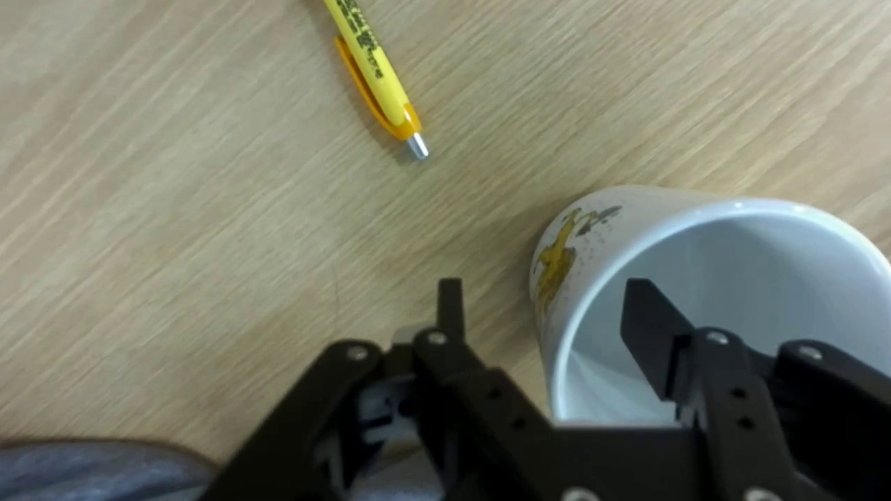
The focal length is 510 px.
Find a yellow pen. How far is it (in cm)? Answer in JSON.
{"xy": [376, 77], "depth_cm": 18.3}
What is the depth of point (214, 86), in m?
0.191
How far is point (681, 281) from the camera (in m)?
0.213
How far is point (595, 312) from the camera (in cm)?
22.0
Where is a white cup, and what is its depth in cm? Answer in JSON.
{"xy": [745, 271], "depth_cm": 18.7}
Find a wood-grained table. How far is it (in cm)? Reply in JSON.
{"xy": [209, 209], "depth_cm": 20.3}
